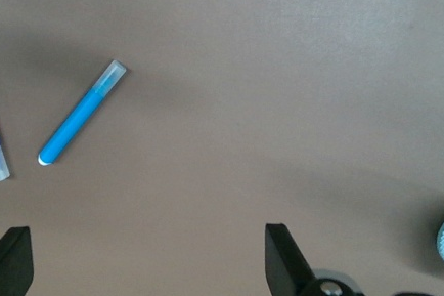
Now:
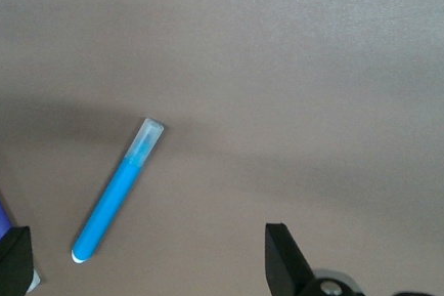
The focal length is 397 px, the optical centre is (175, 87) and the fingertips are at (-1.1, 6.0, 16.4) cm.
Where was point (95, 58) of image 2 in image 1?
[83, 6]
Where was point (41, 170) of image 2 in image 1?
[26, 86]
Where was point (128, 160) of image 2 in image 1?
[94, 89]
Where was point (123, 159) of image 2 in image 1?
[91, 88]
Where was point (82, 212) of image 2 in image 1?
[52, 126]
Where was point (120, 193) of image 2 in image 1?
[84, 114]
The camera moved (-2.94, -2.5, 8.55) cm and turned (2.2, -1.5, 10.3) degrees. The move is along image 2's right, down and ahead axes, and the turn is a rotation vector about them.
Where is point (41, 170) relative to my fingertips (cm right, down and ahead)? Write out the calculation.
Match in image 1: (26, 86)
Lens distortion: small
Without the rotation = (26, 86) rotated by (-2.2, 1.5, -10.3) degrees = (41, 127)
Parallax in y = 127 − 170 = -43 px
Pixels from centre = 127 − 87 = 40 px
Depth = (focal length × move down − pixels from centre × move ahead) / parallax = (397 × (-2.5) − 40 × 8.55) / (-43) = (-992.5 − 342) / (-43) = -1334.5 / (-43) = 31.0 cm
Right of the camera = (x − centre x) × depth / focal length = (41 − 175) × 31.0 / 397 = -10.5 cm
Down from the camera = (y − centre y) × depth / focal length = (170 − 87) × 31.0 / 397 = 6.5 cm
From the fingertips = (right, down, depth) − fingertips = (-10.5, 6.5, 31.0) − (-1.1, 6.0, 16.4) = (-9.4, 0.5, 14.6) cm
If I closed now, would that point be between the fingertips? no
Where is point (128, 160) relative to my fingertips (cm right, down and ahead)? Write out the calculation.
Match in image 1: (94, 89)
Lens distortion: small
Without the rotation = (94, 89) rotated by (-2.2, 1.5, -10.3) degrees = (108, 118)
Parallax in y = 118 − 160 = -42 px
Pixels from centre = 118 − 87 = 31 px
Depth = (focal length × move down − pixels from centre × move ahead) / parallax = (397 × (-2.5) − 31 × 8.55) / (-42) = (-992.5 − 265.05) / (-42) = -1257.55 / (-42) = 29.9 cm
Right of the camera = (x − centre x) × depth / focal length = (128 − 175) × 29.9 / 397 = -3.5 cm
Down from the camera = (y − centre y) × depth / focal length = (160 − 87) × 29.9 / 397 = 5.5 cm
From the fingertips = (right, down, depth) − fingertips = (-3.5, 5.5, 29.9) − (-1.1, 6.0, 16.4) = (-2.4, -0.5, 13.5) cm
If I closed now, would that point be between the fingertips? no
